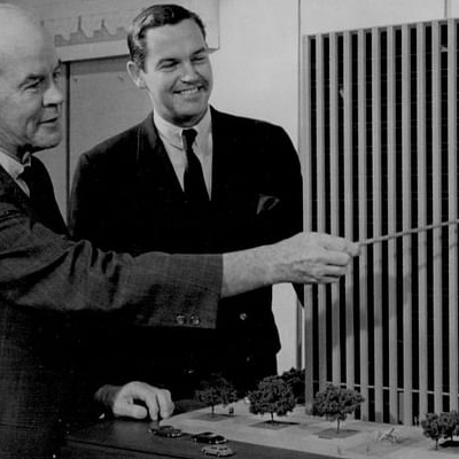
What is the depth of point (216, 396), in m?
3.547
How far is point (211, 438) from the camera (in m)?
3.189
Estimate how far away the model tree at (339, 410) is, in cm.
325.6
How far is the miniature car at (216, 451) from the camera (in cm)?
304.5
